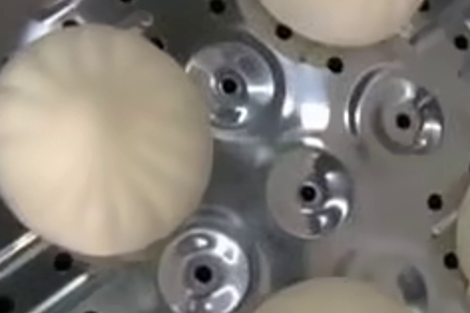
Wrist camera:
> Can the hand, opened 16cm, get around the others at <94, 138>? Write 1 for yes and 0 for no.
1
